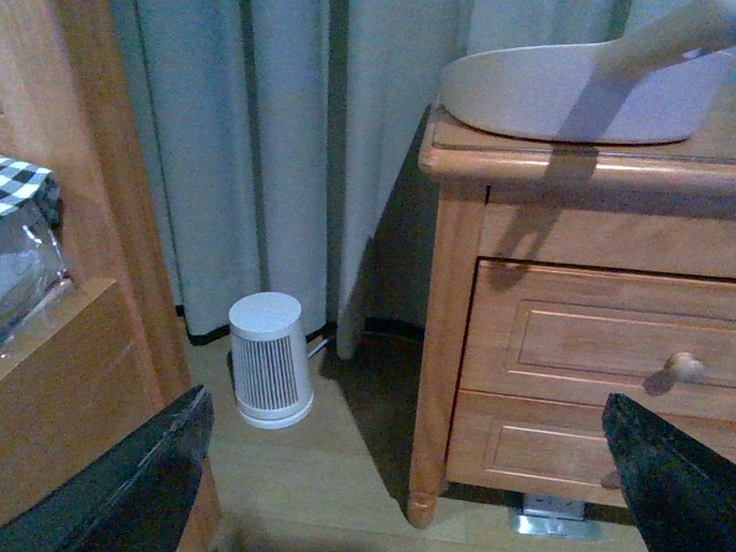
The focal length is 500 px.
Is the black-and-white checked pillow at column 6, row 185 located at a straight-line distance greater than 10 cm from the gripper's fingertips?
1. Yes
2. No
Answer: 1. Yes
Is the dustpan farther from the gripper's fingertips than 50 cm, taking the shortest straight path?
1. Yes
2. No
Answer: 2. No
